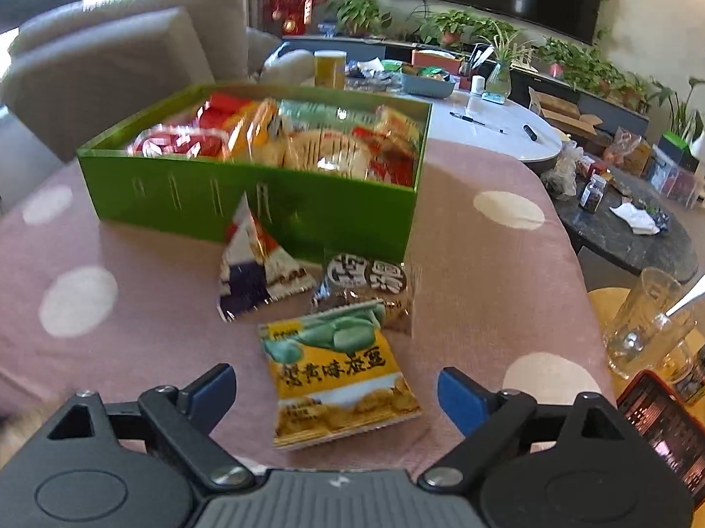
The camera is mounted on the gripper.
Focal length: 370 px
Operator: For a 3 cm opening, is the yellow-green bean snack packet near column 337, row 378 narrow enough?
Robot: Nope.
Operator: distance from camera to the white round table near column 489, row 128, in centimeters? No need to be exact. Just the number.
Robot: 76
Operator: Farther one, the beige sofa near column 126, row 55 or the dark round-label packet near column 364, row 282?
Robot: beige sofa
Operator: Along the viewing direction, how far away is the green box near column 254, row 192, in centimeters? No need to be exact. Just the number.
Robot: 21
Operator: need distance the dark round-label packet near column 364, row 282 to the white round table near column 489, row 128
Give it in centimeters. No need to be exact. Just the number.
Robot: 75
